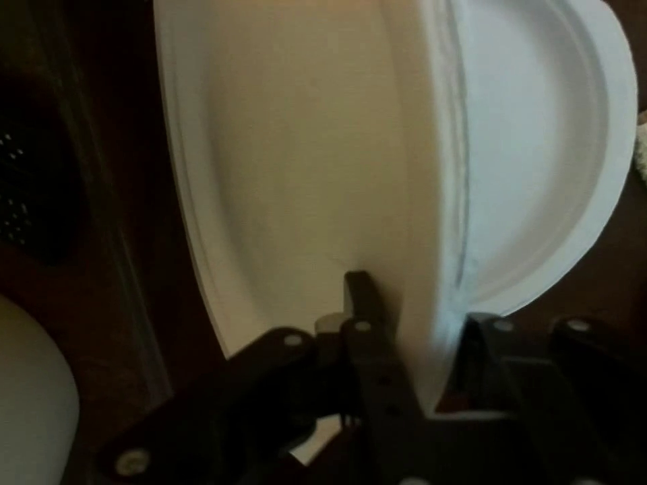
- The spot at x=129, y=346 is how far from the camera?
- The spot at x=129, y=346 sits about 29 cm away.
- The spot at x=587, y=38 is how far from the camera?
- The spot at x=587, y=38 sits about 22 cm away.
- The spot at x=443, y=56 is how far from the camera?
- The spot at x=443, y=56 sits about 11 cm away.
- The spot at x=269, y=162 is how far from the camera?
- The spot at x=269, y=162 sits about 20 cm away.
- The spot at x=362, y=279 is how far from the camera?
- The spot at x=362, y=279 sits about 16 cm away.
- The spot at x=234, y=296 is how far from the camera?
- The spot at x=234, y=296 sits about 25 cm away.
